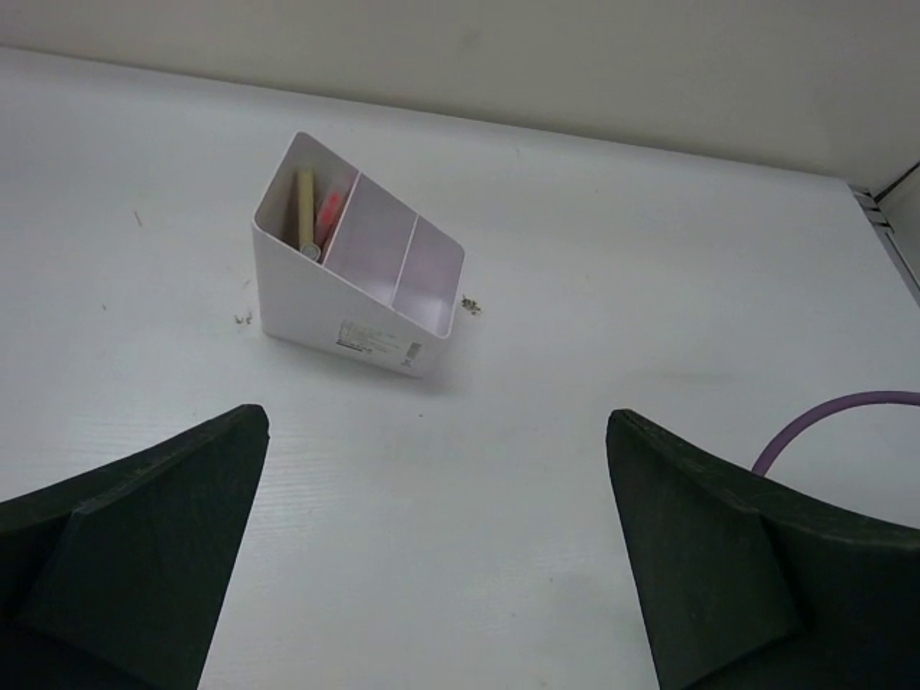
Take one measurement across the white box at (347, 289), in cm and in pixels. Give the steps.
True size ≈ 13.3 cm
Endpoints: (330, 351), (377, 186)
Size in the image = √((377 - 330)² + (351 - 186)²) = 172 px
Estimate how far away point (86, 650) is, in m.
0.079
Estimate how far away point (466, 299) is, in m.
0.523
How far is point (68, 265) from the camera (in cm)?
43.6
